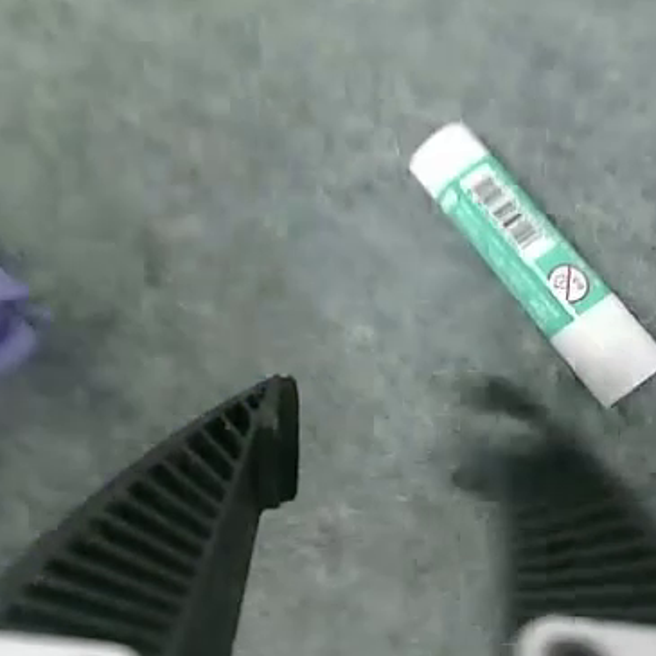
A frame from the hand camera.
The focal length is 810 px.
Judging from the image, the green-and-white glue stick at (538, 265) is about 8.4 cm long.
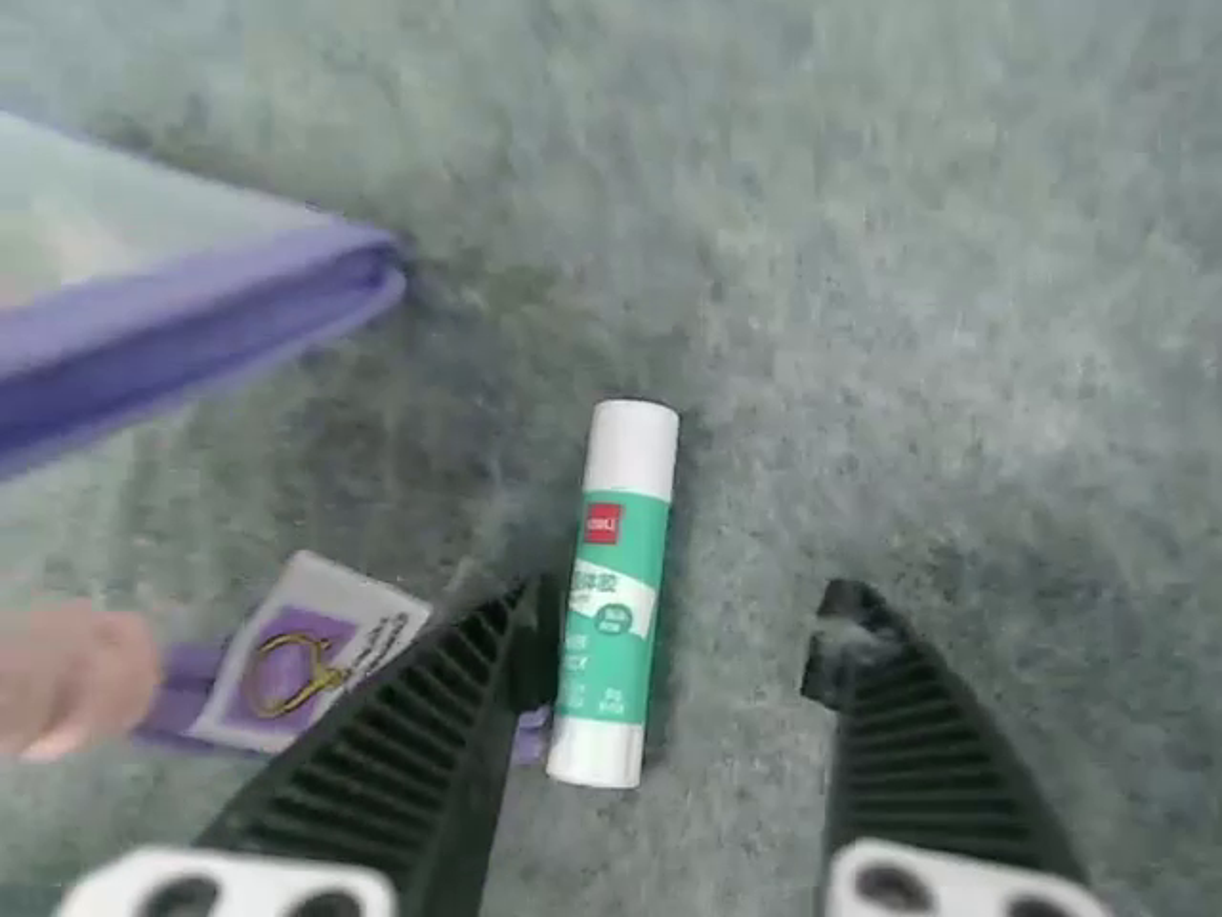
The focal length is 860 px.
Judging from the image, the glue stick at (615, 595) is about 8.1 cm long.
